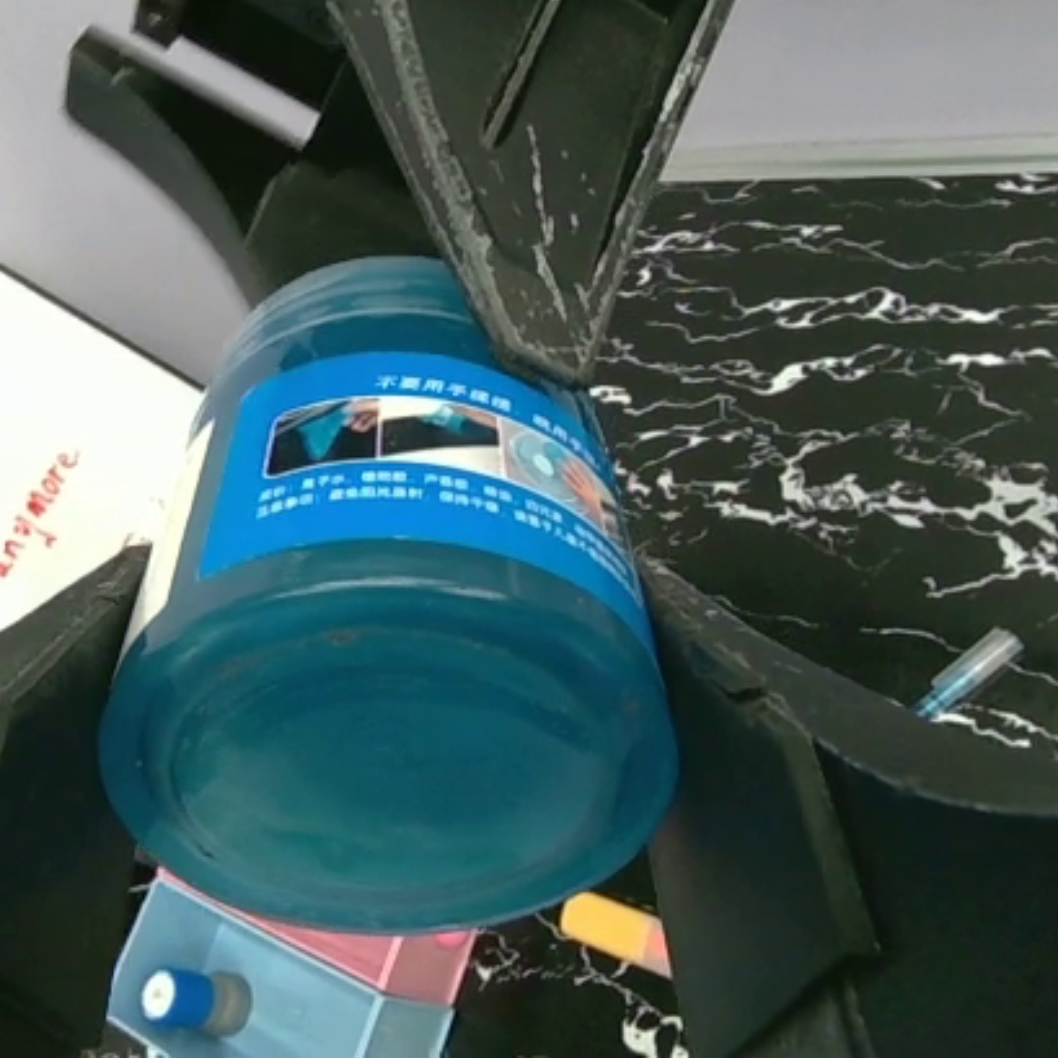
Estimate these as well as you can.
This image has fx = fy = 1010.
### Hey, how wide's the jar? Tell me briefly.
To grasp the jar, the gripper must open about 2.2 inches.

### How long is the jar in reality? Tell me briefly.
The real-world length of the jar comes to approximately 3.5 inches.

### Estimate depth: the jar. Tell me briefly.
Seen from the camera, the jar lies at a depth of 4.0 inches.

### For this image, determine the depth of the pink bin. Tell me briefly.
Relative to the camera, the pink bin sits at a depth of 19.9 inches.

